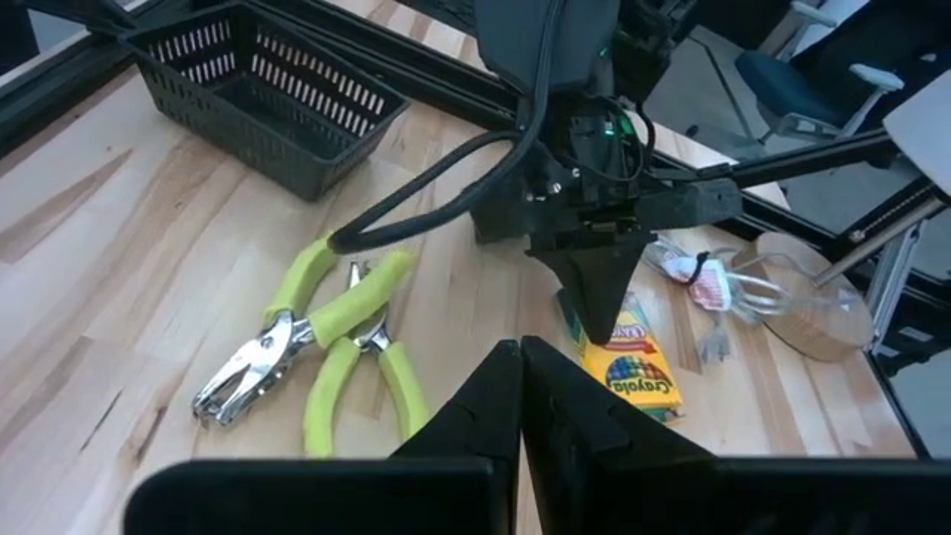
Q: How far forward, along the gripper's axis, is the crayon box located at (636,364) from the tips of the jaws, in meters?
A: About 0.207 meters
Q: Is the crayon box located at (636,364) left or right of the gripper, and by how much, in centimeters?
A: Right: 10.3 centimeters
